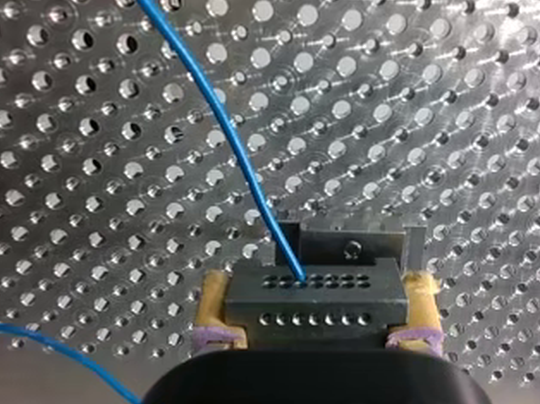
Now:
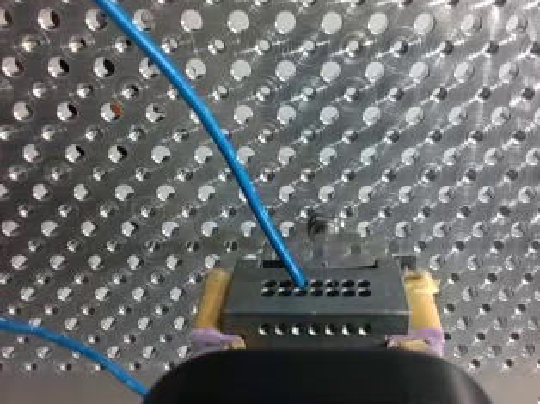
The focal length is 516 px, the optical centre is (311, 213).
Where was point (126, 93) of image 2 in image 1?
[146, 71]
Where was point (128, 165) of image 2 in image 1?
[139, 144]
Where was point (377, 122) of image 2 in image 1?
[387, 121]
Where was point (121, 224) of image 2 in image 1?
[126, 202]
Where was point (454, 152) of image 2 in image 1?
[459, 155]
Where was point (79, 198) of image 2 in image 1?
[88, 172]
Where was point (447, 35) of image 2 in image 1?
[461, 41]
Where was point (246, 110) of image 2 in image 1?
[262, 98]
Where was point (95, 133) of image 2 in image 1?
[111, 108]
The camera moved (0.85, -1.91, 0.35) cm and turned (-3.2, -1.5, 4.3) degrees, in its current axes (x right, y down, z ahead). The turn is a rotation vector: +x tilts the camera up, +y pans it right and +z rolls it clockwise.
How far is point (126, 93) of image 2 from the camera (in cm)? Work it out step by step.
In image 1: (146, 71)
Lens distortion: small
Without the rotation = (146, 71) rotated by (3.2, 1.5, -4.3) degrees = (147, 53)
Disparity in y = 53 - 93 = -40 px
Pixels from centre = 53 - 213 = -160 px
Depth = (focal length × move down - pixels from centre × move ahead) / disparity = (516 × (-1.91) - (-160) × 0.35) / (-40) = (-985.56 - (-56)) / (-40) = -929.56 / (-40) = 23.2 cm
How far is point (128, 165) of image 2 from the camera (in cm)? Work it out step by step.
In image 1: (139, 144)
Lens distortion: small
Without the rotation = (139, 144) rotated by (3.2, 1.5, -4.3) degrees = (147, 128)
Disparity in y = 128 - 165 = -37 px
Pixels from centre = 128 - 213 = -85 px
Depth = (focal length × move down - pixels from centre × move ahead) / disparity = (516 × (-1.91) - (-85) × 0.35) / (-37) = (-985.56 - (-29.75)) / (-37) = -955.81 / (-37) = 25.8 cm
